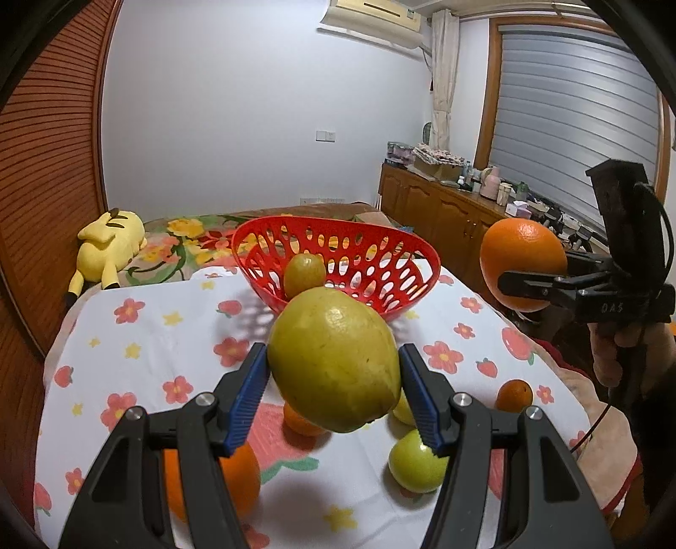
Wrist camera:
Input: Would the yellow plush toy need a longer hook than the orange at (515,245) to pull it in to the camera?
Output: Yes
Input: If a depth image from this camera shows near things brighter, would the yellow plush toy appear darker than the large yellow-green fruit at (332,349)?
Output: Yes
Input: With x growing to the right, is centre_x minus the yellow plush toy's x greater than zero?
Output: Yes
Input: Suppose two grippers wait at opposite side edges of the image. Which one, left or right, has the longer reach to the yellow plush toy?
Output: Right
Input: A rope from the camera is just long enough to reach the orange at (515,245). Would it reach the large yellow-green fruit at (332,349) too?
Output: Yes
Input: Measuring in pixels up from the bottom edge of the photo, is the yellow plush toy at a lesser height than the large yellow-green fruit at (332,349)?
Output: No
